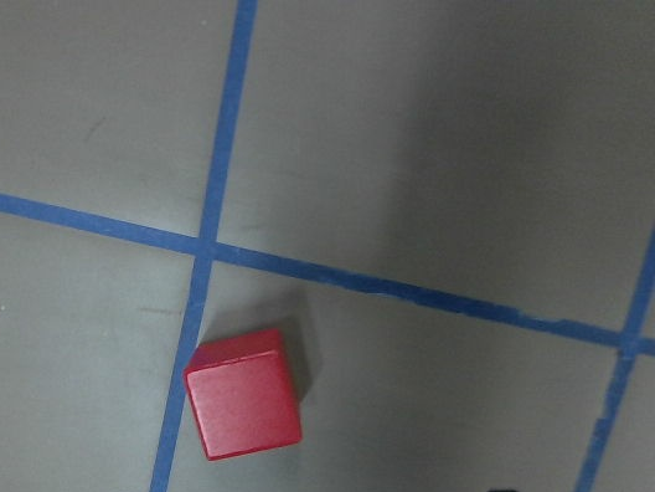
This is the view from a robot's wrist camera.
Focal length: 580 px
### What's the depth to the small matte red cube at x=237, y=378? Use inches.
It's 10.9in away.

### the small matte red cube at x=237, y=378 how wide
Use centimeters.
About 5.0cm, judging by the image.

